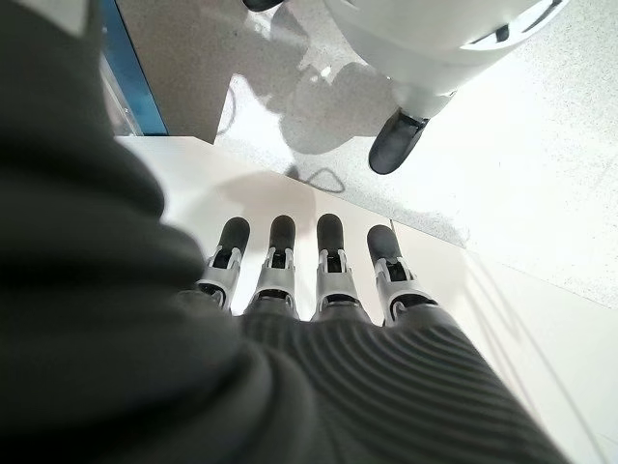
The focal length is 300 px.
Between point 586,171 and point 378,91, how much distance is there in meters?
0.343

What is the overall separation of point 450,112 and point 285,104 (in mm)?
280

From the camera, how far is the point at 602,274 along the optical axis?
52.8 centimetres

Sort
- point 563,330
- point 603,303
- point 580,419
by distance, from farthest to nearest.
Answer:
point 603,303
point 563,330
point 580,419

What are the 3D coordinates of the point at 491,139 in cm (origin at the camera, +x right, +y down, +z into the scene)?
(32.8, -12.0, 51.0)

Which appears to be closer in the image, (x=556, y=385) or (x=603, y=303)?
(x=556, y=385)

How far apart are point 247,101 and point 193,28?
0.153 m

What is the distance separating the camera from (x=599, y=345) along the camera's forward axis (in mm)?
385

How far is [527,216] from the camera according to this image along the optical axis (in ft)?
1.752

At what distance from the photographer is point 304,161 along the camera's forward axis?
1.982ft

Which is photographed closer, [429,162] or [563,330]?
[563,330]

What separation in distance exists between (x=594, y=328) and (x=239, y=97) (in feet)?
2.153

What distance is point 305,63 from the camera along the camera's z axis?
1.768 ft

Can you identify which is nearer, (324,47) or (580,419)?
(580,419)

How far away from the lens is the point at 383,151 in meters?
0.530

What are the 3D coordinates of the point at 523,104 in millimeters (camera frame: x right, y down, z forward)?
(358, -166, 483)

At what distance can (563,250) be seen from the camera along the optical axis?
53.5 cm

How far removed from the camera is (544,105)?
0.477 m

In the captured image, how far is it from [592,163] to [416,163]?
0.246 meters

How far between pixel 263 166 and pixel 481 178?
14.91 inches

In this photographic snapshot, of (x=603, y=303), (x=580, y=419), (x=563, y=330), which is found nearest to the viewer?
(x=580, y=419)

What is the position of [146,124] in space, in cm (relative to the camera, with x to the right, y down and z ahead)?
(-20.5, -12.8, 44.5)

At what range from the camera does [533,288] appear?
0.503 meters
